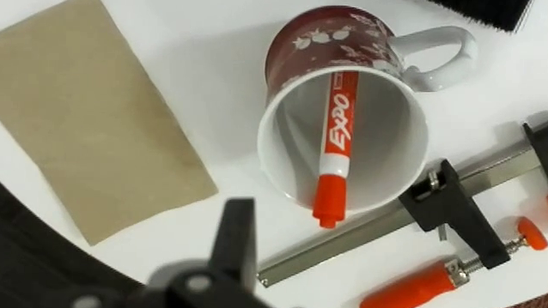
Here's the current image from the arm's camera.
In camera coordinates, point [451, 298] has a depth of 52 centimetres.
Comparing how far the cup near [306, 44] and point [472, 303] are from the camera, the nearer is the cup near [306, 44].
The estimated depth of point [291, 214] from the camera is 47 centimetres.
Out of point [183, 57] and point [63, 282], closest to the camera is point [183, 57].
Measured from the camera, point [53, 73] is 41 centimetres away.
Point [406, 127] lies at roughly 36 centimetres from the camera.
